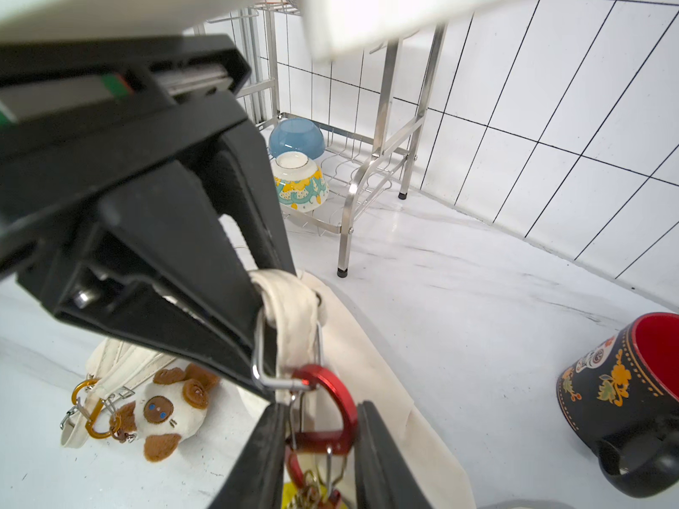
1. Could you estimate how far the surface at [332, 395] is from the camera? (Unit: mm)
81 millimeters.
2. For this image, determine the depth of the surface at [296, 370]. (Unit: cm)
8 centimeters.
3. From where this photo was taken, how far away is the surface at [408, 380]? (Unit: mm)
344 millimeters.
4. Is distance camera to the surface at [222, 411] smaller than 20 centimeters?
No.
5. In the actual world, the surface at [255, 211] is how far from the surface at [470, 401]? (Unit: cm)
35 centimeters.
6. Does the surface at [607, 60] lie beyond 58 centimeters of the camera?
No.
